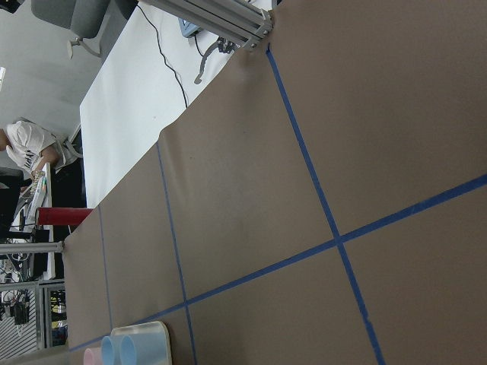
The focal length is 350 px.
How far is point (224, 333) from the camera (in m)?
0.636
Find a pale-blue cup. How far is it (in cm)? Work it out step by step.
Location: (141, 349)
Edge pixels: (120, 349), (167, 349)
Size in pixels = 167 - 120 = 47 px
Physical size: about 10.5 cm
Distance = focal length * physical size / size in pixels = 350 * 10.5 / 47 = 78.2 cm
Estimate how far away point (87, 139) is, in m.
1.582
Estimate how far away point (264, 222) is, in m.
0.584
